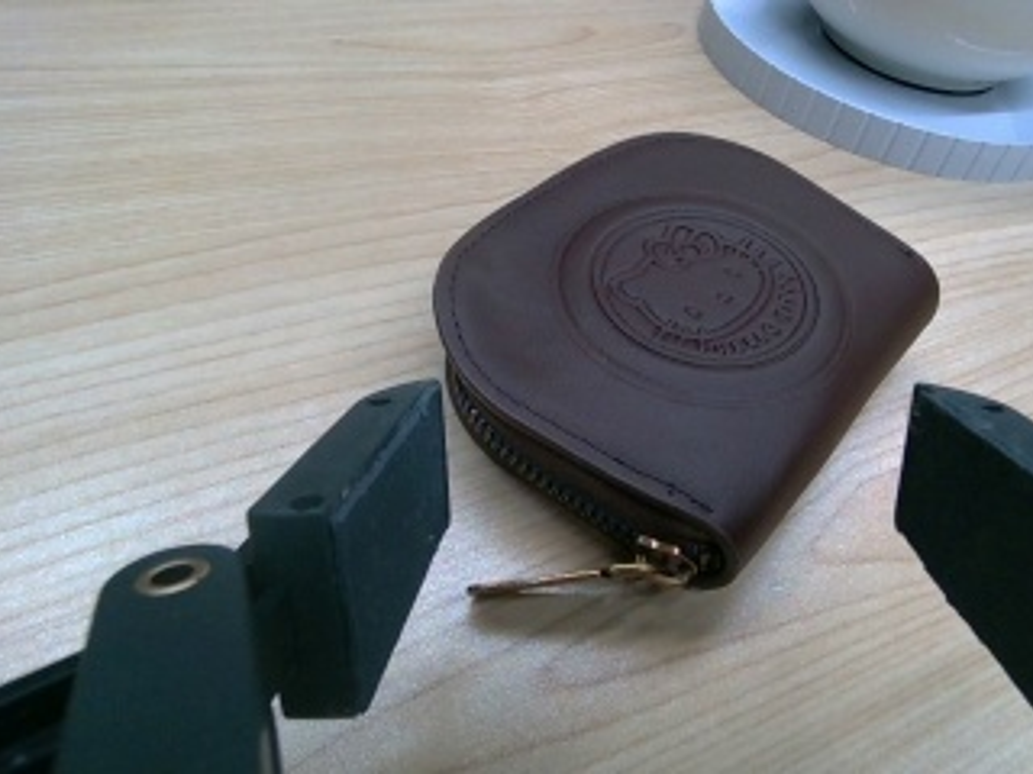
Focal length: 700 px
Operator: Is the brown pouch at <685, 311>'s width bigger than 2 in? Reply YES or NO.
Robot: YES.
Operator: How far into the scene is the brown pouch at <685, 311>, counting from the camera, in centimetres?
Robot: 14.6 cm.
